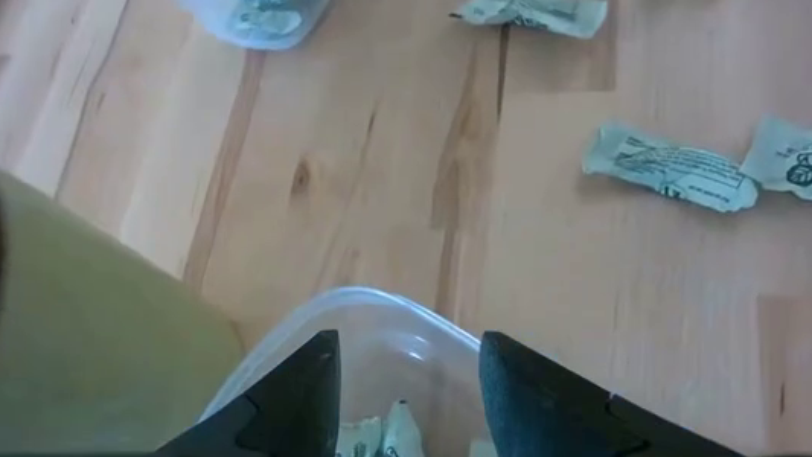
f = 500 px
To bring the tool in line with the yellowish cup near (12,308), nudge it left.
